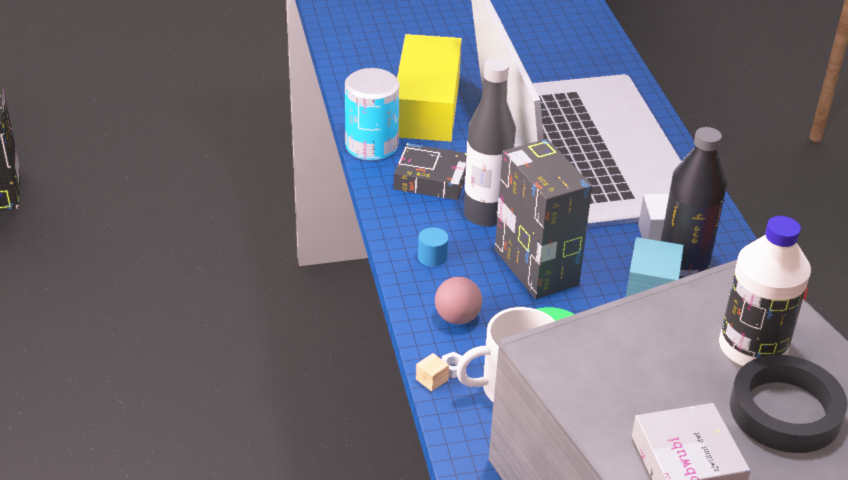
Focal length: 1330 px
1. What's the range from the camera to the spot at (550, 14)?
About 2.18 metres from the camera.
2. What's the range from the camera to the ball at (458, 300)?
About 1.57 metres from the camera.
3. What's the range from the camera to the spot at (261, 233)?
About 2.73 metres from the camera.
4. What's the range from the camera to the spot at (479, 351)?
About 1.46 metres from the camera.
